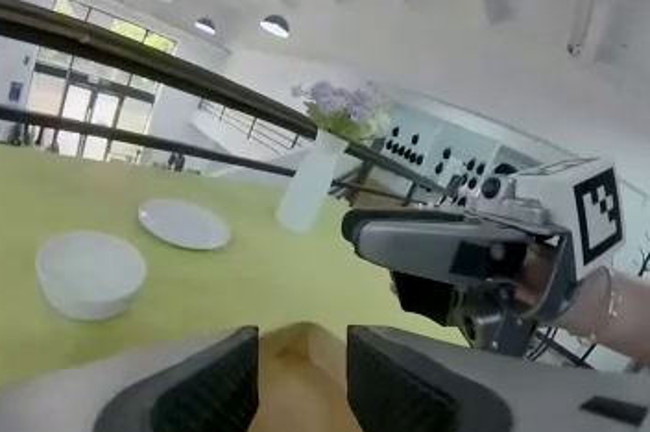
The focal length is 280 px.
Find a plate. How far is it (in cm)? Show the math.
Position in the image: (180, 222)
Opposite edges: (141, 207), (227, 241)
Size in the image = √((227 − 141)² + (241 − 207)²) = 92 px
Actual size ≈ 15.1 cm
Distance = focal length × actual size ÷ size in the image = 280 × 15.1 ÷ 92 = 46.0 cm
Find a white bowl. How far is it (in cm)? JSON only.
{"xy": [89, 272], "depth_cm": 21.2}
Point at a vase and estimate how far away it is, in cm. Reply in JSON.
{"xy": [307, 191], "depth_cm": 62.3}
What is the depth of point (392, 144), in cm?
570.0
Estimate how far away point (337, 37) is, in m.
4.88
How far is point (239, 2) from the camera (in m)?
4.92
